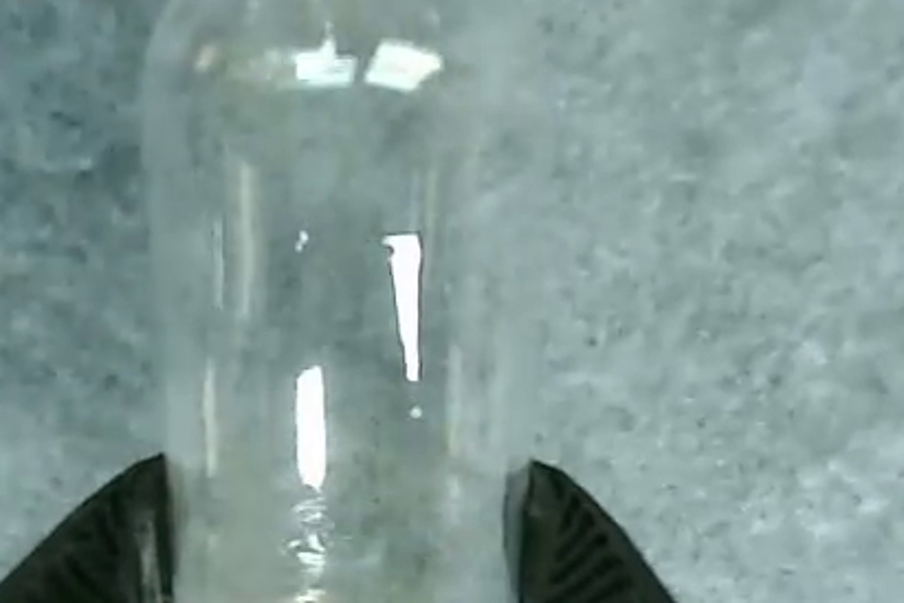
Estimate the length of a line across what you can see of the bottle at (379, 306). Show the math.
True span ≈ 4.7 cm
Edge pixels: (162, 320), (522, 297)
Apparent span = sqrt((522 - 162)^2 + (320 - 297)^2) = 361 px
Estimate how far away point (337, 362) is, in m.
0.124
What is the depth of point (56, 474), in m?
0.138
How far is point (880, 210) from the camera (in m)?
0.126
